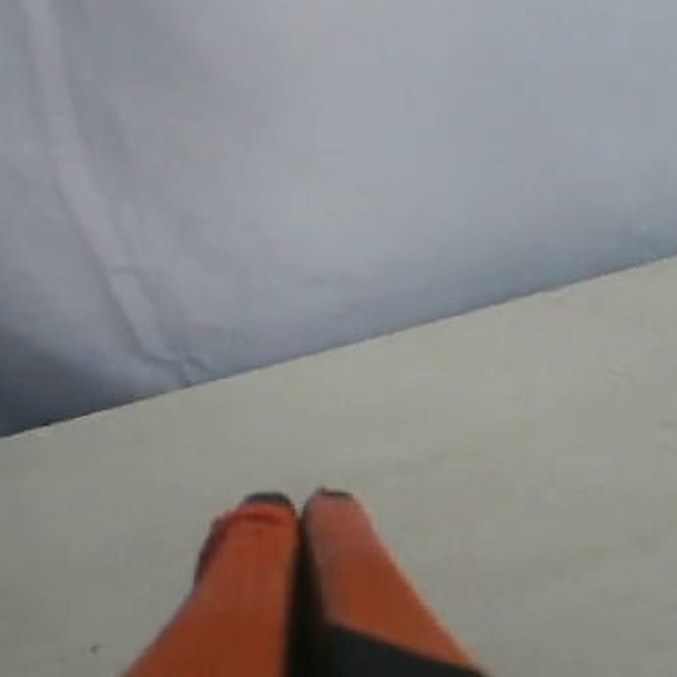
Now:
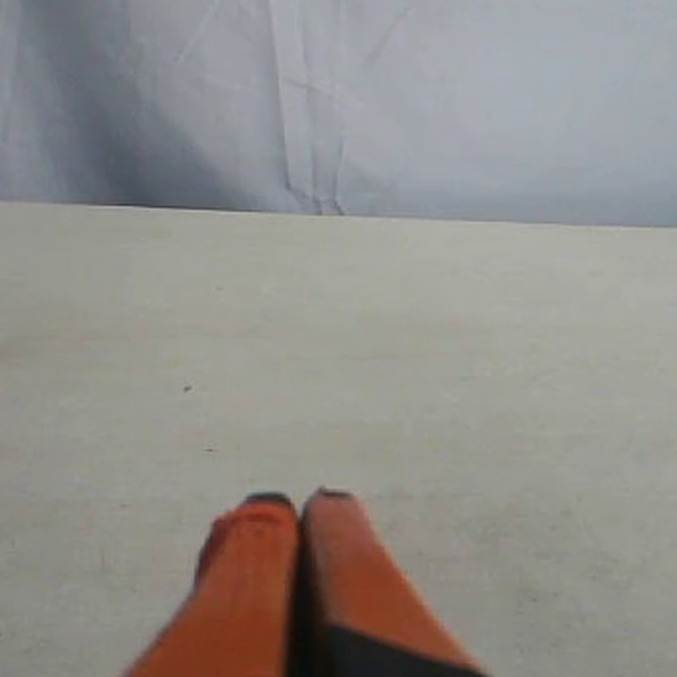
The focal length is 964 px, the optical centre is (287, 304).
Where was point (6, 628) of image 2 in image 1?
out of view
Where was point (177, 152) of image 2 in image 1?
[30, 362]
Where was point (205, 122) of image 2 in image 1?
[49, 329]
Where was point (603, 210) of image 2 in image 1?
[438, 298]
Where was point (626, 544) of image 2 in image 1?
out of view
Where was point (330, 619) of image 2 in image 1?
on the gripper
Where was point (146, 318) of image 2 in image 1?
[32, 573]
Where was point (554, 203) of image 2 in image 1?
[392, 304]
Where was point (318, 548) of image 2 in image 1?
on the gripper
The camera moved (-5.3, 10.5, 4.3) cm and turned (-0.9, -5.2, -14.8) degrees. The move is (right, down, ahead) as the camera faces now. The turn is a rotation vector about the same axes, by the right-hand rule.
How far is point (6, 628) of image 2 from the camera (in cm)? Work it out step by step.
In image 1: out of view, so can't triangulate
Depth ~ 34.5 cm
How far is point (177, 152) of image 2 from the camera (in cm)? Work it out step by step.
In image 1: (30, 362)
Lens distortion: small
Corrected for the turn = (30, 362) rotated by (0.9, 5.2, 14.8) degrees = (117, 291)
Shift in y = 291 - 152 = 139 px
Pixels from centre = 291 - 304 = -13 px
Depth = (focal length * move down - pixels from centre * move ahead) / shift = (964 * 10.5 - (-13) * 4.3) / 139 = (10122 - (-55.9)) / 139 = 10177.9 / 139 = 73.2 cm
